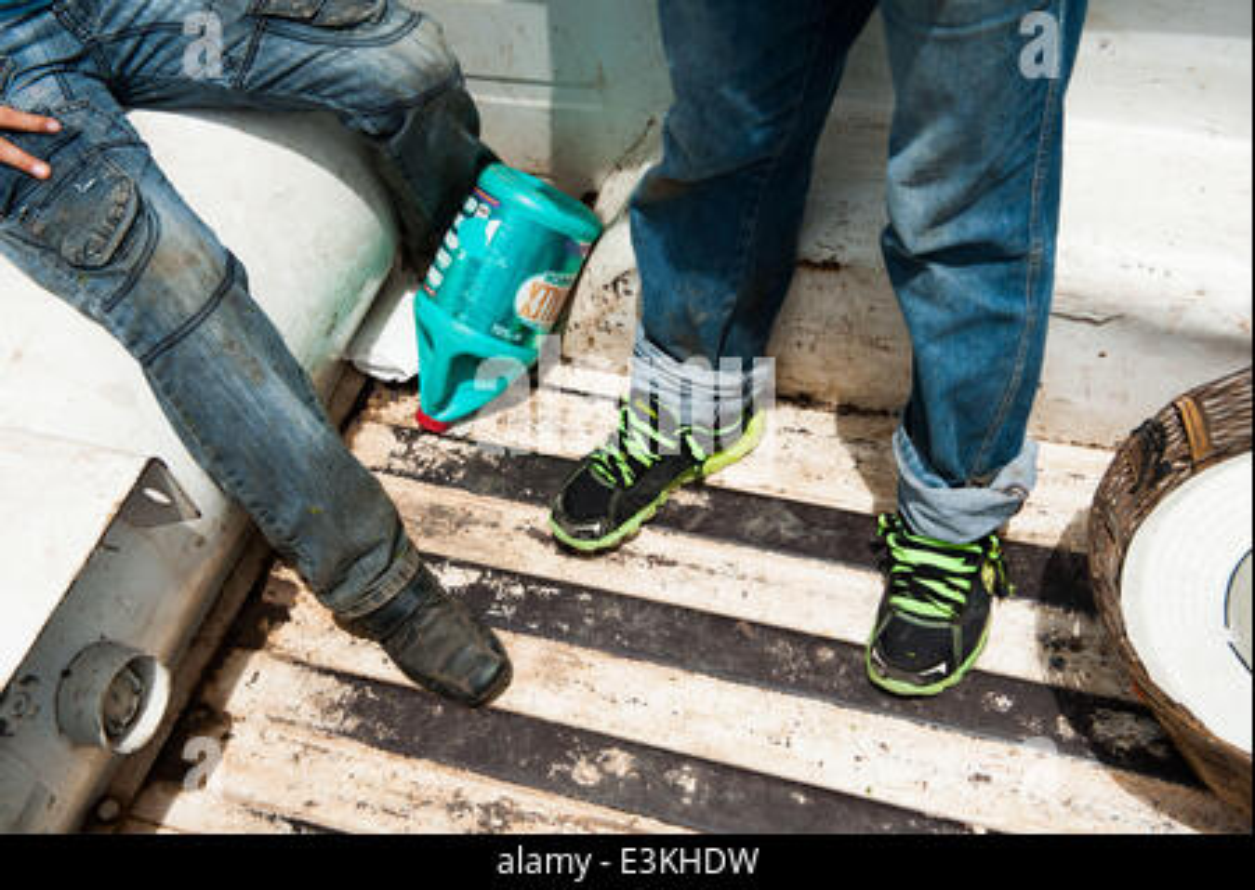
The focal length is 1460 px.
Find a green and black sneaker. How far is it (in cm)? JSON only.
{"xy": [642, 472], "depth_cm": 160.5}
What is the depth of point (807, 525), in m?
1.607
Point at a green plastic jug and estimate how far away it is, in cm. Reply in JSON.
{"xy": [497, 291], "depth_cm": 163.1}
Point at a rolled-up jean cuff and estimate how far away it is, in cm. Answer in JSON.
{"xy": [701, 383], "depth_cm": 153.6}
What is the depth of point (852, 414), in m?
1.684
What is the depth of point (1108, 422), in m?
1.563
